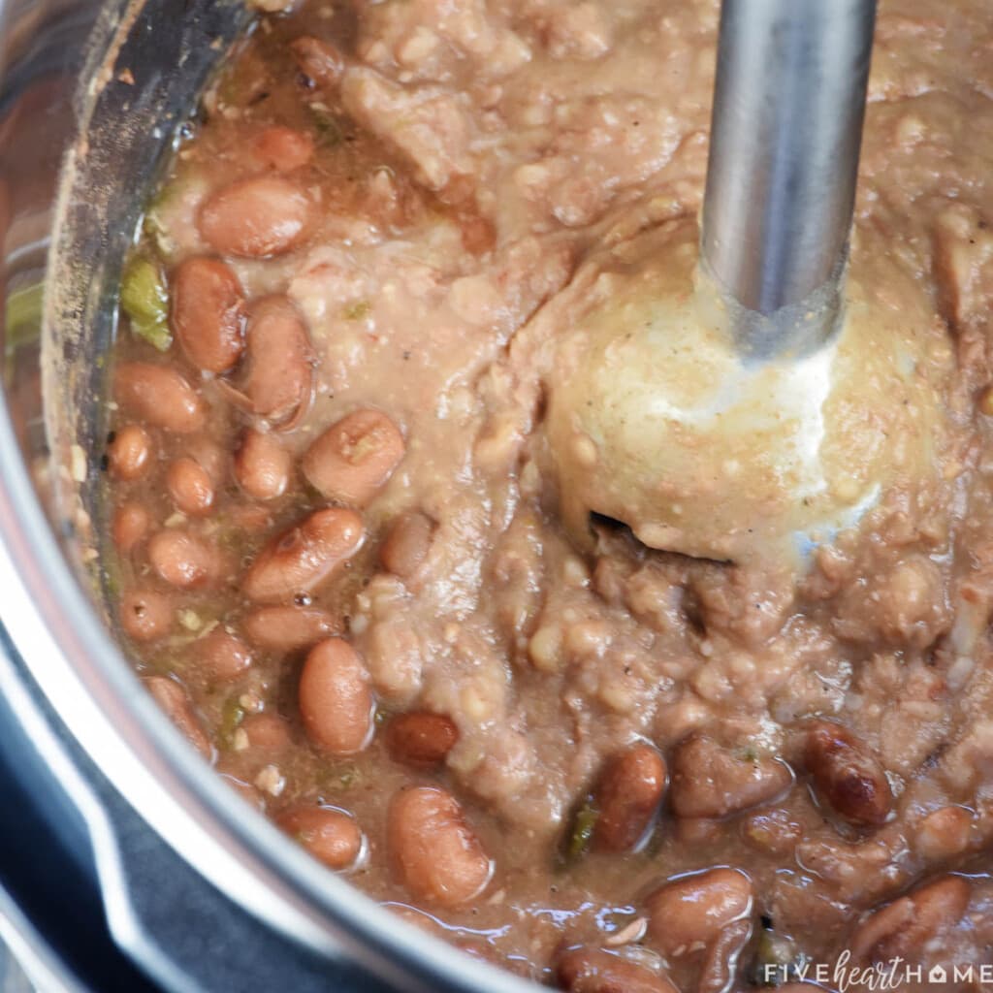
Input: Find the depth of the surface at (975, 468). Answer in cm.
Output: 26.7 centimeters
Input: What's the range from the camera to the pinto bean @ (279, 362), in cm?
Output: 27.0 centimeters
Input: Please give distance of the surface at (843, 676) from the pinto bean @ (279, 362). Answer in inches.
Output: 3.3 inches
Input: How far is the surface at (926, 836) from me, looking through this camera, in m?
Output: 0.257 meters
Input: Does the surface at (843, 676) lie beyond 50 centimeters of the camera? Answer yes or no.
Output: no
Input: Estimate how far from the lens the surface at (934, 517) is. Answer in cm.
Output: 26.5 centimeters
